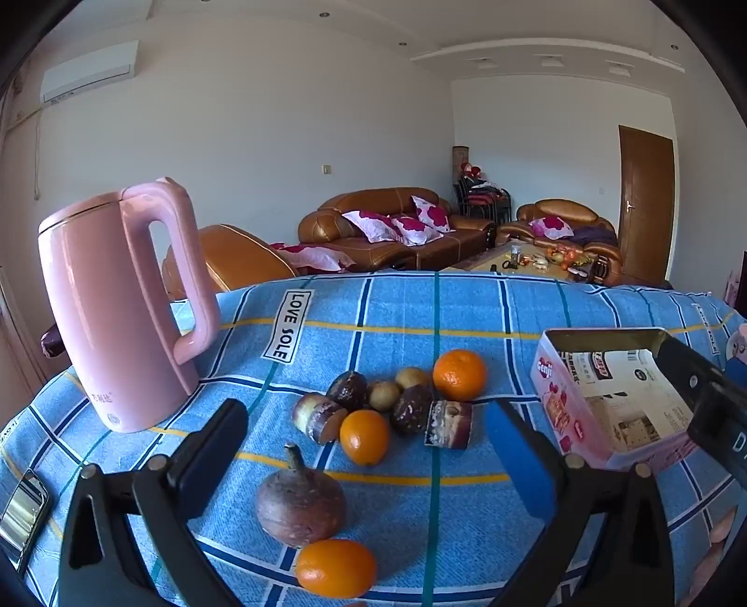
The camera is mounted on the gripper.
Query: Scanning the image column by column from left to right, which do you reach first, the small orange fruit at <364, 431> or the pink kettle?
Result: the pink kettle
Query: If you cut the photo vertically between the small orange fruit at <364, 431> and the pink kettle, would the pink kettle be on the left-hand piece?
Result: yes
